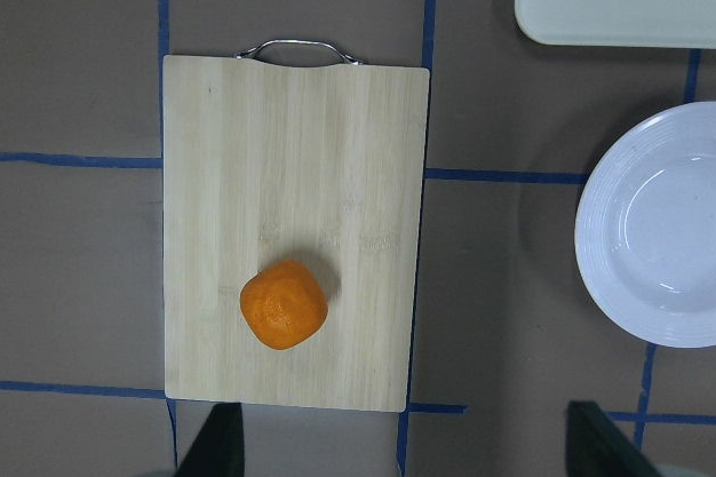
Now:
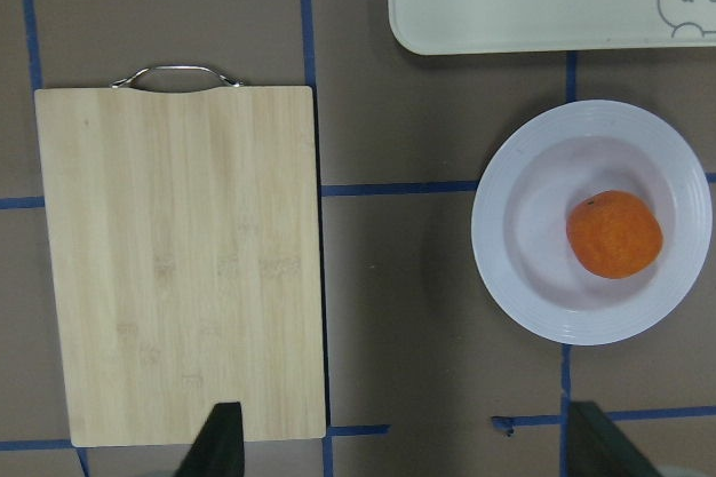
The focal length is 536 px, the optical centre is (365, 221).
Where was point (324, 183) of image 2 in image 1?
[429, 166]
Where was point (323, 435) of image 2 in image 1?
[402, 409]
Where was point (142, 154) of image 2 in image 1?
[258, 124]
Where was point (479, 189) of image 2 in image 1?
[588, 183]
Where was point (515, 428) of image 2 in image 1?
hidden
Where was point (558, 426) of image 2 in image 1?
[633, 423]
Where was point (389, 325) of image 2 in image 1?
[479, 310]
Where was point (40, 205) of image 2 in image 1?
[158, 166]
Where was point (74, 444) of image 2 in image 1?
[167, 395]
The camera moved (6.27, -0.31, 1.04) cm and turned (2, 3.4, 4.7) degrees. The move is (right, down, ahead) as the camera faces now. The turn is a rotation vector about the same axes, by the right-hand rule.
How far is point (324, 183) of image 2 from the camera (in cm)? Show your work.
Same point in image 1: (429, 166)
Lens distortion: small
Without the rotation = (429, 166) rotated by (-2, -3.4, -4.7) degrees = (393, 181)
Parallax in x = 393 - 324 = 69 px
Pixels from centre = 393 - 365 = 28 px
Depth = (focal length × move right - pixels from centre × move ahead) / parallax = (536 × 6.27 - 28 × 1.04) / 69 = (3360.72 - 29.12) / 69 = 3331.6 / 69 = 48.3 cm
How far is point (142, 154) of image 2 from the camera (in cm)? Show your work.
Same point in image 1: (258, 124)
Lens distortion: small
Without the rotation = (258, 124) rotated by (-2, -3.4, -4.7) degrees = (218, 152)
Parallax in x = 218 - 142 = 76 px
Pixels from centre = 218 - 365 = -147 px
Depth = (focal length × move right - pixels from centre × move ahead) / parallax = (536 × 6.27 - (-147) × 1.04) / 76 = (3360.72 - (-152.88)) / 76 = 3513.6 / 76 = 46.2 cm
